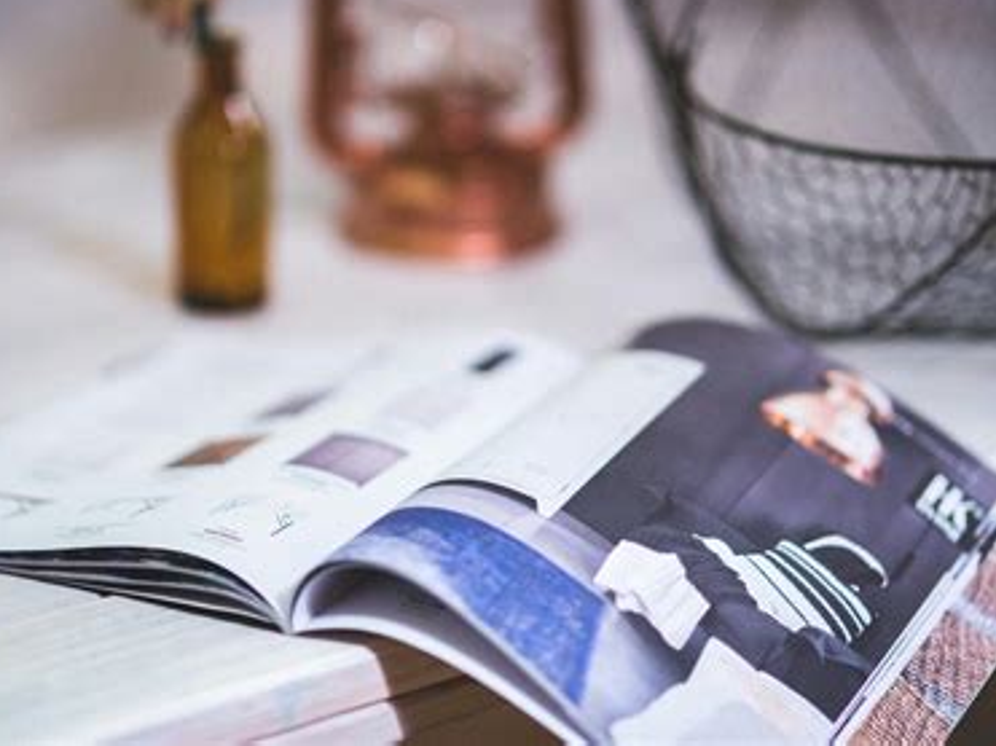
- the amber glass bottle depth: 1048 millimetres.
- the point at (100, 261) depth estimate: 1128 millimetres.
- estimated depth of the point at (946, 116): 1173 millimetres.
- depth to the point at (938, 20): 1234 millimetres.
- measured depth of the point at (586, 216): 1210 millimetres.
